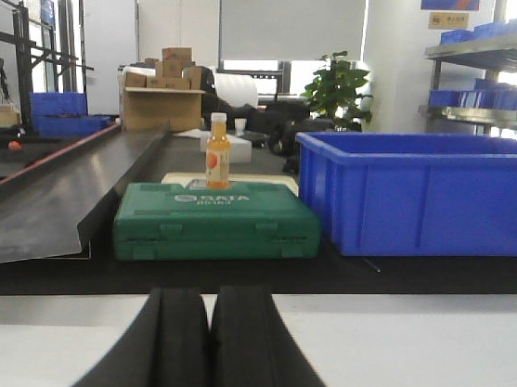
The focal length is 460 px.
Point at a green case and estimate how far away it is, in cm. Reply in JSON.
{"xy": [250, 220], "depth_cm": 74.5}
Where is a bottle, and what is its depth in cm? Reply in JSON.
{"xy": [218, 144], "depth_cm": 119.9}
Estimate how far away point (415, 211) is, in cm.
75.7
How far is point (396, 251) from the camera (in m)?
0.776
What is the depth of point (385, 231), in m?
0.766
